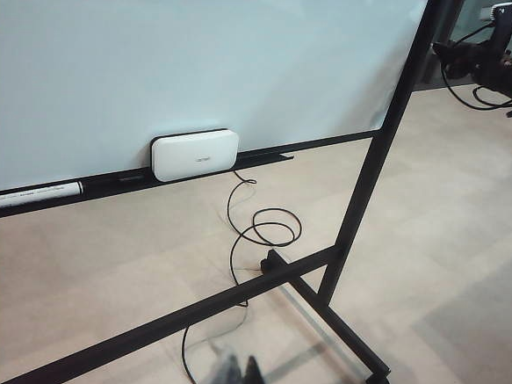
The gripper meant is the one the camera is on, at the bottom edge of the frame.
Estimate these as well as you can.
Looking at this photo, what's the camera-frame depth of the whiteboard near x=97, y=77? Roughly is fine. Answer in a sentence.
It's 449mm away.
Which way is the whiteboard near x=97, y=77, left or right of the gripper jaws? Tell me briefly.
Going by the photo, left.
